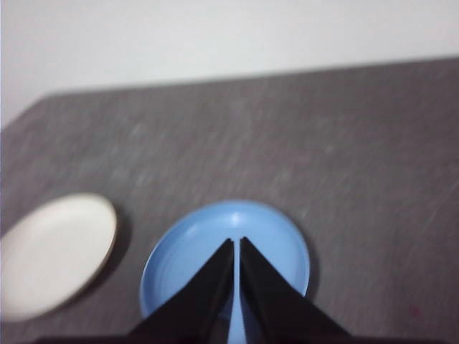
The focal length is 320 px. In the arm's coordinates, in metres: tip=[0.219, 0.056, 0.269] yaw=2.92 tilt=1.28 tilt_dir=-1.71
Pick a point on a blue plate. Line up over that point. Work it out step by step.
Blue plate: pixel (204, 247)
Where the gripper would land: below the image
Offset right in the image ≈ -0.107 m
Offset up in the image ≈ 0.194 m
Image right, in the arm's axes = (cos(yaw), sin(yaw)) = (cos(2.92), sin(2.92)) = (-0.976, 0.220)
Image up, in the arm's axes = (-sin(yaw), cos(yaw)) = (-0.220, -0.976)
Move = offset right · image right + offset up · image up = -0.107 · (-0.976, 0.220) + 0.194 · (-0.220, -0.976) = (0.062, -0.213) m
Goal = tip + move = (0.219, 0.056) + (0.062, -0.213) = (0.281, -0.157) m
Length of the move = √(0.062² + (-0.213)²) = 0.222 m
Lined up before moving (within 0.02 m)? 0.222 ≥ 0.02, so no
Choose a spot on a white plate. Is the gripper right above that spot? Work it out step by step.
White plate: pixel (54, 254)
Where the gripper would land: below the image
Offset right in the image ≈ -0.330 m
Offset up in the image ≈ 0.214 m
Image right, in the arm's axes = (cos(yaw), sin(yaw)) = (cos(2.92), sin(2.92)) = (-0.976, 0.220)
Image up, in the arm's axes = (-sin(yaw), cos(yaw)) = (-0.220, -0.976)
Move = offset right · image right + offset up · image up = -0.330 · (-0.976, 0.220) + 0.214 · (-0.220, -0.976) = (0.275, -0.281) m
Goal = tip + move = (0.219, 0.056) + (0.275, -0.281) = (0.494, -0.225) m
Length of the move = √(0.275² + (-0.281)²) = 0.393 m
Lined up (within 0.02 m)? 0.393 ≥ 0.02, so no
